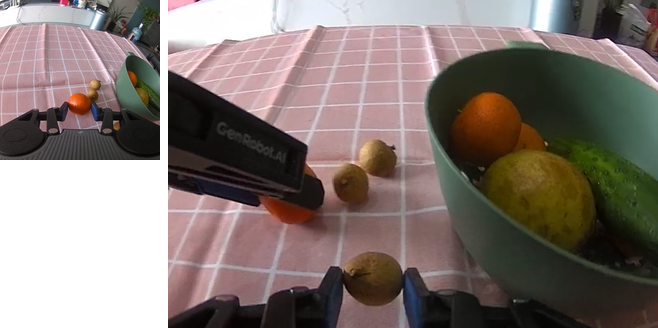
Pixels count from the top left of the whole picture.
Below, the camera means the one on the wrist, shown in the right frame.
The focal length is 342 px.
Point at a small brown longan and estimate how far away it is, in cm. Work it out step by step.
Location: (373, 278)
Edge pixels: (372, 251), (372, 306)
Size in pixels = 306 − 251 = 55 px
Actual size ≈ 2.2 cm
Depth = focal length × actual size / size in pixels = 342 × 2.2 / 55 = 13.7 cm
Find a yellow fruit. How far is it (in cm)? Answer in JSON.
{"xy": [539, 200], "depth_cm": 14.5}
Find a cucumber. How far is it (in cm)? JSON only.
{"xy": [634, 197], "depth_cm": 12.6}
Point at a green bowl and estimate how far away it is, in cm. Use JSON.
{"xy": [470, 225], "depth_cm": 13.7}
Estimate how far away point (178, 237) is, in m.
0.22
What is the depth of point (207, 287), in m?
0.19
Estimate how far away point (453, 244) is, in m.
0.20
